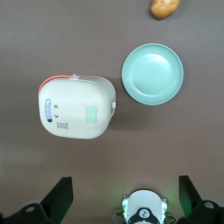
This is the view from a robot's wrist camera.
Does the TCP fall short of the rice cooker seen at (76, 107) after 0.19 metres along its heading? (yes/no)

Yes.

Which way, up or down in the wrist camera picture, should the jaws move so they point straight at the rice cooker seen at (76, 107)?

Up.

